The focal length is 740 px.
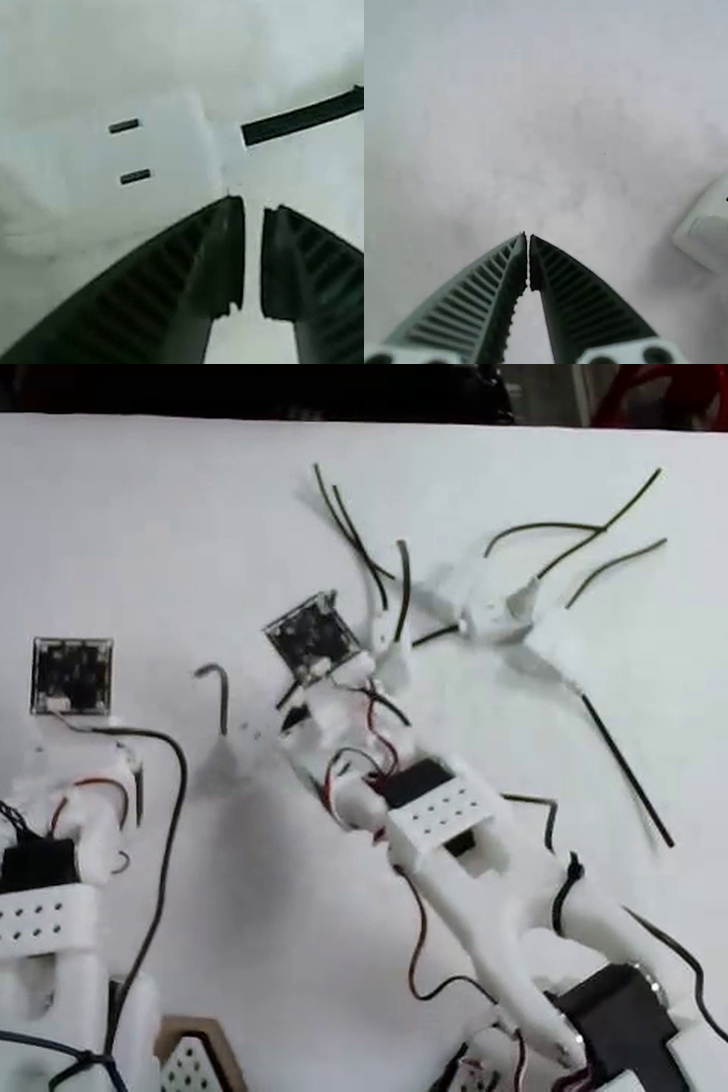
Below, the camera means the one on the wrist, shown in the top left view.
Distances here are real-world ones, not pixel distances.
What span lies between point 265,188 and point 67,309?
0.088m

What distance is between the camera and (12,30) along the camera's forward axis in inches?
8.01

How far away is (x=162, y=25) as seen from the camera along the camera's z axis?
0.200 m

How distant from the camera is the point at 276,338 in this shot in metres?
0.177

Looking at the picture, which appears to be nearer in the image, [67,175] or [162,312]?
[162,312]

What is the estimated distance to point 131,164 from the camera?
0.177m

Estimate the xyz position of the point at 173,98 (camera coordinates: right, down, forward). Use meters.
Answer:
(-0.002, -0.020, 0.180)

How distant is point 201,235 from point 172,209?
0.161 feet

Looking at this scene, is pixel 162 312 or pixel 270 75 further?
pixel 270 75

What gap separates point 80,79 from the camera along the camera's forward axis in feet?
0.649

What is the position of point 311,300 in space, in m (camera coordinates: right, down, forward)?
(0.019, 0.017, 0.107)

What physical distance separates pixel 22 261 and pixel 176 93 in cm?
5.5

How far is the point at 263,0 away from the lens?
0.655 feet

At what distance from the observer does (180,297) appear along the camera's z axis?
111mm

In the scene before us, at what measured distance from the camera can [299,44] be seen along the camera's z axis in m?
0.196

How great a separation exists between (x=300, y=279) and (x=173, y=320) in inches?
0.81

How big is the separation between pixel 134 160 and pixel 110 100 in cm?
2.6

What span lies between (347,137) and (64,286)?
7.9cm

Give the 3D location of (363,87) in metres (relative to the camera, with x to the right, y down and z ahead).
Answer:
(0.045, -0.024, 0.181)

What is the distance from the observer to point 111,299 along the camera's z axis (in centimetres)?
11.0
